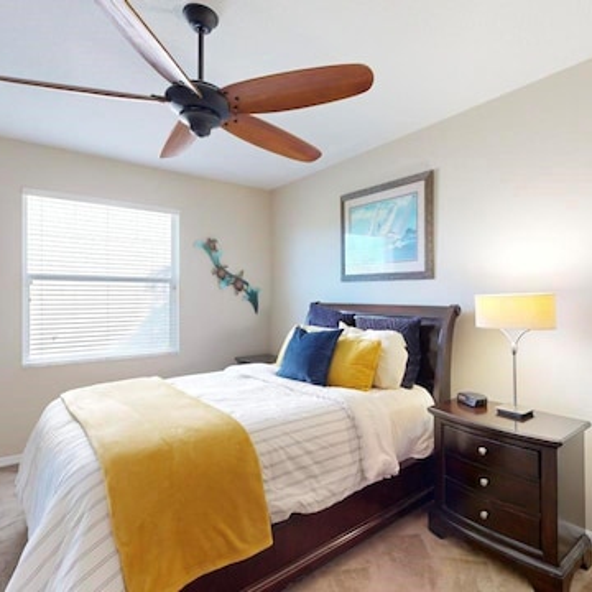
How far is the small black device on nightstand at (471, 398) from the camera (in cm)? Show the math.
Opposite edges: (456, 395), (487, 403)
Real size ≈ 18.1 cm
Size in the image = √((487 - 456)² + (403 - 395)²) = 32 px
Focal length ≈ 390 px
Distance from the camera = focal length · real size / size in the image = 390 · 18.1 / 32 = 220.6 cm
